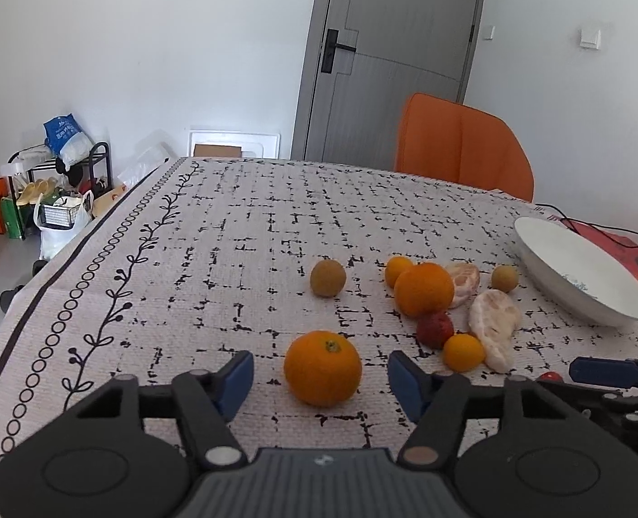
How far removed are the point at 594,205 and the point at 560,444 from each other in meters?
1.187

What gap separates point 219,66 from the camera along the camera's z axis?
140.2 centimetres

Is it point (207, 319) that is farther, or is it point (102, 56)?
point (102, 56)

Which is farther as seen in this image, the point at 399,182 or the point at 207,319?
the point at 399,182

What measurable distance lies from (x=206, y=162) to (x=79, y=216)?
1.193 m

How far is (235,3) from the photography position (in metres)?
1.237

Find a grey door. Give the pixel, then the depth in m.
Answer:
[384, 61], 1.477 m

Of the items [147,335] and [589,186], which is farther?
[589,186]

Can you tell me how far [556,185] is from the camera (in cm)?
101.4

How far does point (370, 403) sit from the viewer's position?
0.537 ft

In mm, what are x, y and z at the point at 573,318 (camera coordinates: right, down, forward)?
(253, 55, 260)

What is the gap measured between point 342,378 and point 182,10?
1.788m

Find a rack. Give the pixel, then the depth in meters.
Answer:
(55, 187), 1.284 meters

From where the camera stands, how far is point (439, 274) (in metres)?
0.222

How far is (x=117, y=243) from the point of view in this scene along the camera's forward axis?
253 mm

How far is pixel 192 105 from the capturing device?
4.868ft

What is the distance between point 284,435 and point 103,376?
102 millimetres

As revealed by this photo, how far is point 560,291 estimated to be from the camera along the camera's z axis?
25.4 centimetres

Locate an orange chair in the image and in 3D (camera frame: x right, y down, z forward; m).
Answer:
[462,149], at (0.389, -0.303, 0.831)

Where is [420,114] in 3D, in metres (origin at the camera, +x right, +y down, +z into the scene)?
(0.242, -0.351, 0.735)
